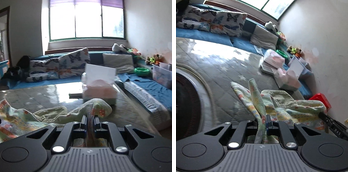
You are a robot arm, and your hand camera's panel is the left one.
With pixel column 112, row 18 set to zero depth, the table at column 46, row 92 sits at -6.4 feet.
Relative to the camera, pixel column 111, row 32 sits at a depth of 8.5 feet.
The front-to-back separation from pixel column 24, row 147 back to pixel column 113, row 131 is 0.1 feet.
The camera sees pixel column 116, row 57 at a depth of 6.2 feet.
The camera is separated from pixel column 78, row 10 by 7.5 feet.
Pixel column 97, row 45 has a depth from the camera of 8.5 feet.
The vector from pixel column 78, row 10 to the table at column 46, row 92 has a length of 8.9 feet.
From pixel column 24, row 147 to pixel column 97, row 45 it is 9.1 feet.
